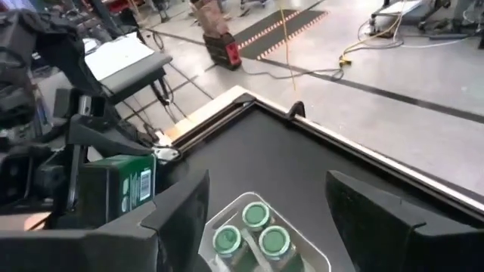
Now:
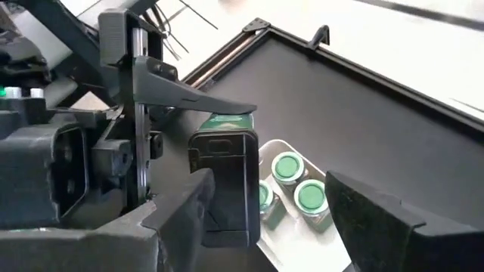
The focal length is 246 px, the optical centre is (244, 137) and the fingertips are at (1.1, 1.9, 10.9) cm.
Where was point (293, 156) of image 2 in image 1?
[261, 205]
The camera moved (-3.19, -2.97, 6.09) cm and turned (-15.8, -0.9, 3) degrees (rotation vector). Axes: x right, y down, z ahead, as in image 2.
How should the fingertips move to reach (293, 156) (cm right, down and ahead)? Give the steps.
Match in image 1: (261, 205)
Lens distortion: small
Corrected for the turn = (261, 205) rotated by (15.8, 0.9, -3) degrees = (266, 135)
Shift in x = 266 - 293 = -27 px
Pixels from centre = 266 - 244 = 22 px
Depth = (focal length * move right - pixels from centre * move ahead) / shift = (246 * (-3.19) - 22 * 6.09) / (-27) = (-784.74 - 133.98) / (-27) = -918.72 / (-27) = 34.0 cm
Right of the camera = (x - centre x) * depth / focal length = (293 - 244) * 34.0 / 246 = 6.8 cm
Down from the camera = (y - centre y) * depth / focal length = (156 - 137) * 34.0 / 246 = 2.6 cm
Offset = (right, down, depth) - fingertips = (6.8, 2.6, 34.0) - (1.1, 1.9, 10.9) = (5.7, 0.7, 23.1) cm
Between the fingers? no
